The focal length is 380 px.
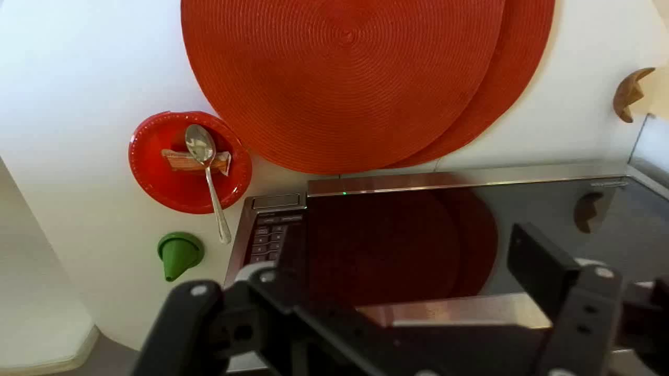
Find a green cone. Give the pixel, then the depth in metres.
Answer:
(180,256), 0.581 metres

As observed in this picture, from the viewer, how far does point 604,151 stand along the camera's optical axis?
59.0 centimetres

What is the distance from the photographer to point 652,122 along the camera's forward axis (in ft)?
1.840

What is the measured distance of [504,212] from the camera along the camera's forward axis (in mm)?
503

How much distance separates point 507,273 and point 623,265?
0.135 meters

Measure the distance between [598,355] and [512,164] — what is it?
22.29 inches

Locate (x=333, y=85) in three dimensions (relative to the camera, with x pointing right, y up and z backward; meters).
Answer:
(-0.004, 0.135, -0.496)

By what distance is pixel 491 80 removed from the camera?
51.2cm

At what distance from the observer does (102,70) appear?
18.43 inches

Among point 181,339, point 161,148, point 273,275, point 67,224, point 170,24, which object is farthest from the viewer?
point 67,224

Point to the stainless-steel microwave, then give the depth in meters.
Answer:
(549,220), 0.492 meters

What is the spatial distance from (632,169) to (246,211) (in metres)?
0.573

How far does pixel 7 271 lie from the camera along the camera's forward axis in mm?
712

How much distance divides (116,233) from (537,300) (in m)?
0.615

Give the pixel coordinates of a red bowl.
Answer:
(152, 172)

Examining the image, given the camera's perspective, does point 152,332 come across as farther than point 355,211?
No

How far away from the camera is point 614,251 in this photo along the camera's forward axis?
44.2cm

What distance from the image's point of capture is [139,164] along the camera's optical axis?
49.1 centimetres

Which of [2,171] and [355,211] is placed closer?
[355,211]

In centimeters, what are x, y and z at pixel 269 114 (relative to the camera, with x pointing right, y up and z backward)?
(-8.8, 9.9, -50.1)
